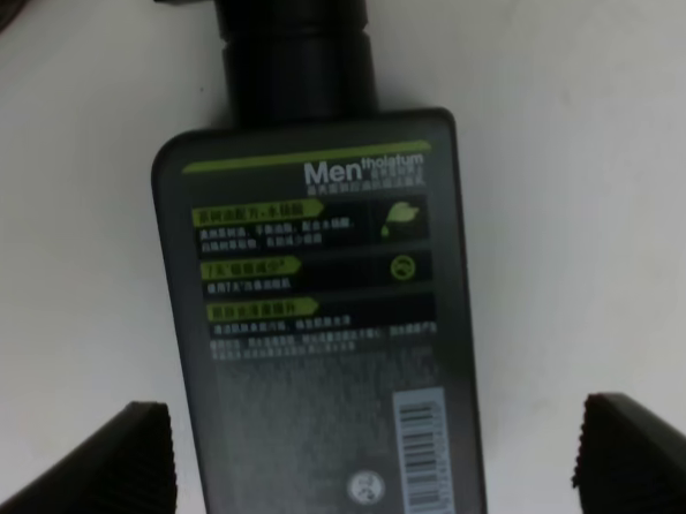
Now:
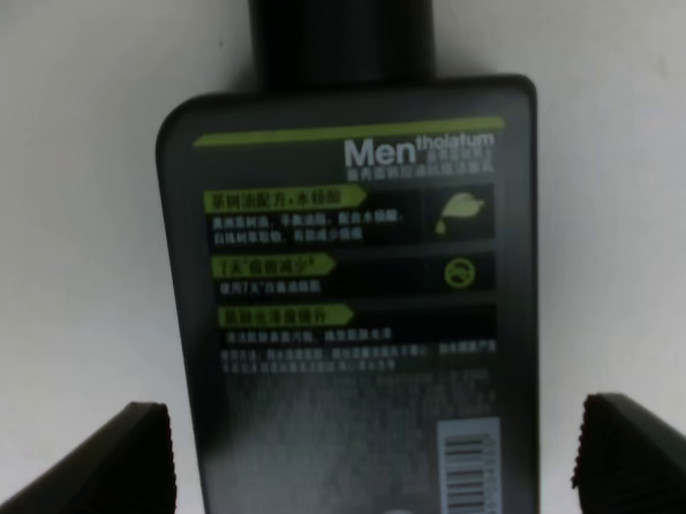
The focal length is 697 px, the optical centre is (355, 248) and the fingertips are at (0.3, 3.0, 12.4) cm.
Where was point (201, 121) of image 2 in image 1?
[189, 152]
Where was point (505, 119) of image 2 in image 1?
[431, 142]
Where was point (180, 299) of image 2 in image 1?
[174, 299]
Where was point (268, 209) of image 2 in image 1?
[244, 221]
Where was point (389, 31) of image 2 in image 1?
[336, 77]
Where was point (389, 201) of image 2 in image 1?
[342, 210]
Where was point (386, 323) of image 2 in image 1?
[345, 312]
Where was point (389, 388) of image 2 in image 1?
[351, 367]
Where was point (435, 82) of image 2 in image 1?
[374, 115]
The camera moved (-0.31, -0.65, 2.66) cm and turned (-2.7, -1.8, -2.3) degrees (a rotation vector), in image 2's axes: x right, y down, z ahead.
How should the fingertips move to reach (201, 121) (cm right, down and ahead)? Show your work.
Same point in image 1: (189, 152)
Lens distortion: small
With the camera's turn undone = (189, 152) rotated by (2.7, 1.8, 2.3) degrees = (215, 113)
Disparity in x = 215 - 201 = 14 px
Pixels from centre = 215 - 355 = -140 px
Depth = (focal length * move right - pixels from centre * move ahead) / disparity = (697 * (-0.31) - (-140) * 2.66) / 14 = (-216.07 - (-372.4)) / 14 = 156.33 / 14 = 11.2 cm
Right of the camera = (x - centre x) * depth / focal length = (201 - 355) * 11.2 / 697 = -2.5 cm
Down from the camera = (y - centre y) * depth / focal length = (121 - 248) * 11.2 / 697 = -2.0 cm
Offset = (right, down, depth) - fingertips = (-2.5, -2.0, 11.2) - (0.3, 3.0, 12.4) = (-2.8, -5.0, -1.2) cm
If I closed now, would that point be between the fingertips? no
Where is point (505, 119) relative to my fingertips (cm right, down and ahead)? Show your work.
Same point in image 1: (431, 142)
Lens distortion: small
With the camera's turn undone = (431, 142) rotated by (2.7, 1.8, 2.3) degrees = (459, 111)
Disparity in x = 459 - 505 = -46 px
Pixels from centre = 459 - 355 = 104 px
Depth = (focal length * move right - pixels from centre * move ahead) / disparity = (697 * (-0.31) - 104 * 2.66) / (-46) = (-216.07 - 276.64) / (-46) = -492.71 / (-46) = 10.7 cm
Right of the camera = (x - centre x) * depth / focal length = (505 - 355) * 10.7 / 697 = 2.3 cm
Down from the camera = (y - centre y) * depth / focal length = (119 - 248) * 10.7 / 697 = -2.0 cm
Offset = (right, down, depth) - fingertips = (2.3, -2.0, 10.7) - (0.3, 3.0, 12.4) = (2.0, -5.0, -1.7) cm
If I closed now, would that point be between the fingertips? no
